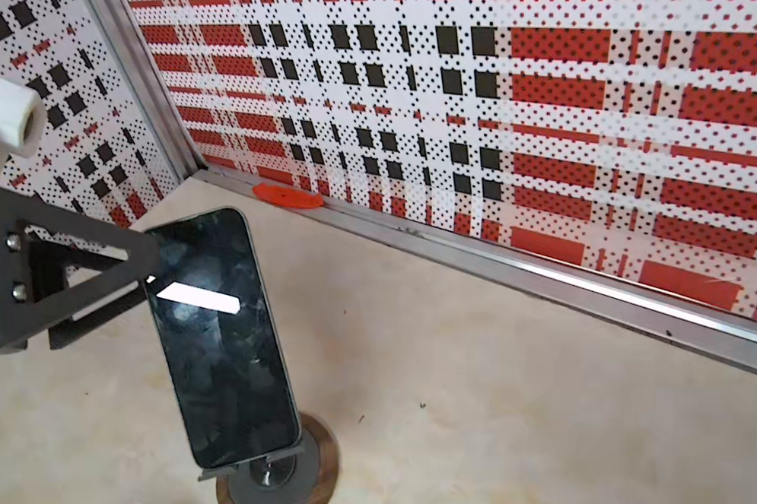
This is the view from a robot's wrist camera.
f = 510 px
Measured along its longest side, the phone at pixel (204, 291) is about 14.4 cm.
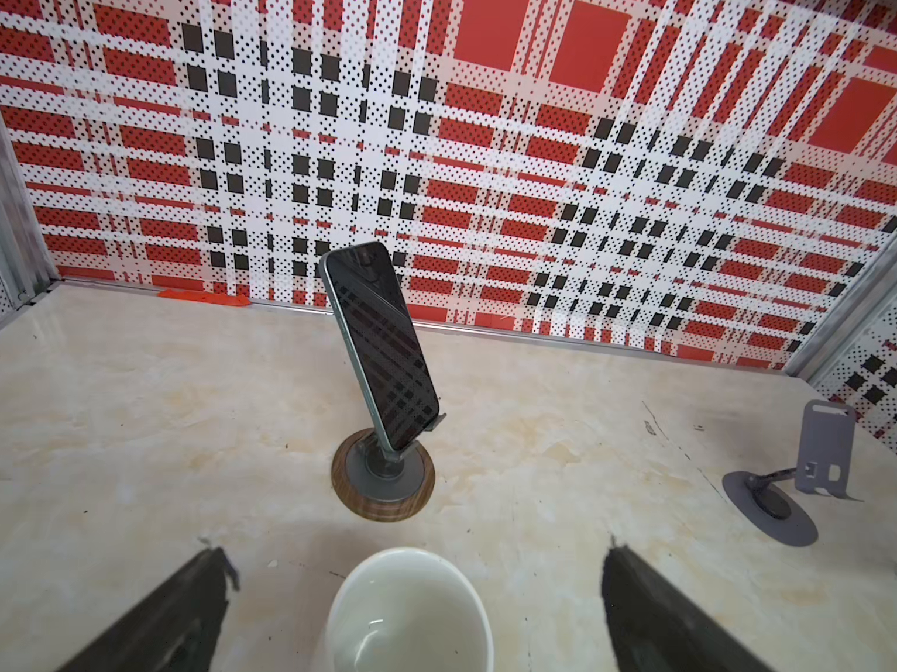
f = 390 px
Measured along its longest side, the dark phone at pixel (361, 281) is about 14.6 cm.
